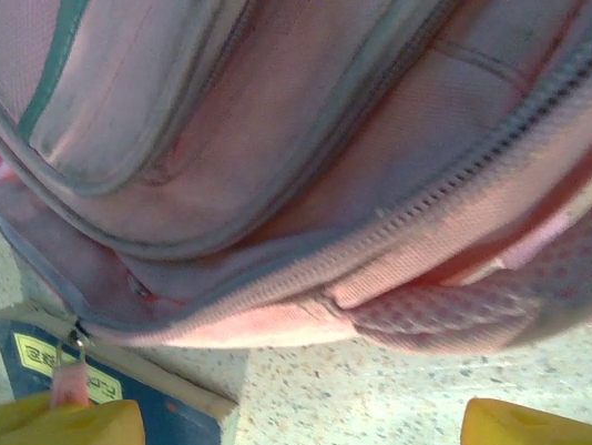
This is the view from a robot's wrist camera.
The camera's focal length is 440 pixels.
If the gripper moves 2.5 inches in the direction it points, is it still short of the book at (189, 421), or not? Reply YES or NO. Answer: YES
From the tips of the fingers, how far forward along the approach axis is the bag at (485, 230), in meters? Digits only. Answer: 0.012
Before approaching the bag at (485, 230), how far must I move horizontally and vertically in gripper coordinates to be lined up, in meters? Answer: right 0.036, up 0.040
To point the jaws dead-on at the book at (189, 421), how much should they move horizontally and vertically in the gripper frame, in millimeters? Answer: left 64, down 121
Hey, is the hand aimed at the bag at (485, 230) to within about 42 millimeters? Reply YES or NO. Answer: NO
